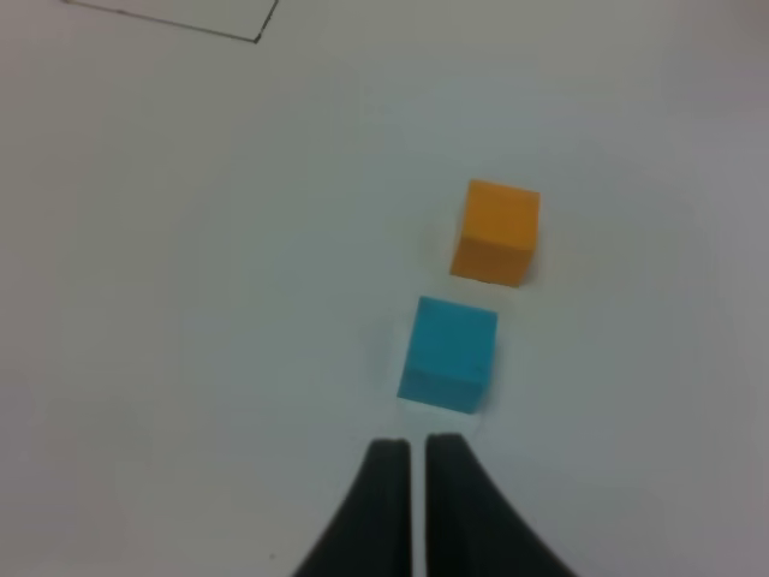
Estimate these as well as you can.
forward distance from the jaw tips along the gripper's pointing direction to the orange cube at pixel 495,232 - 26.8 cm
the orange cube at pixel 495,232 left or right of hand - Right
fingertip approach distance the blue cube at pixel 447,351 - 21.1 cm
